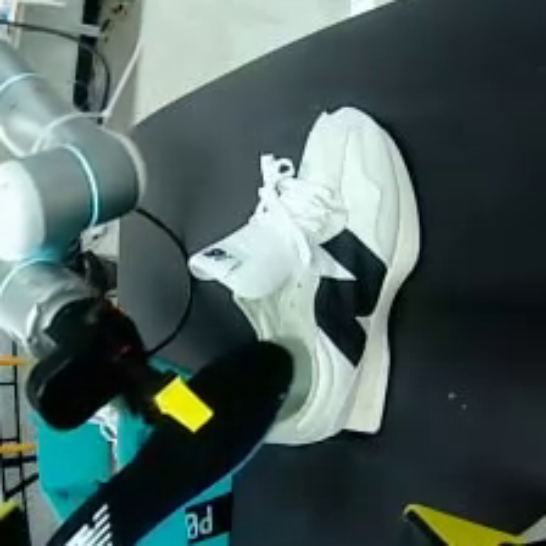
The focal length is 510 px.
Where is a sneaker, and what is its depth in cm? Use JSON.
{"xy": [322, 259], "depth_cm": 39.0}
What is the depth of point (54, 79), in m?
3.21
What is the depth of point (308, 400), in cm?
40.2
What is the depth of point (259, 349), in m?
0.42
